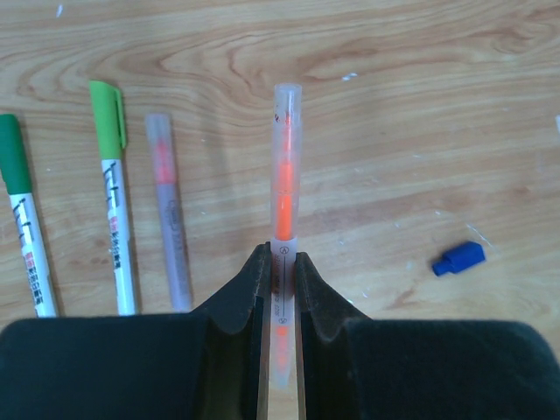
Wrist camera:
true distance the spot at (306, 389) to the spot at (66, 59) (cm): 21.2
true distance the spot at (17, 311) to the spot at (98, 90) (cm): 13.7
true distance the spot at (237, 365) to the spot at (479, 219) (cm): 22.0
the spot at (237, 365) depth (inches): 2.5
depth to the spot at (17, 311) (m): 0.198
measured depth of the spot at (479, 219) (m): 0.230
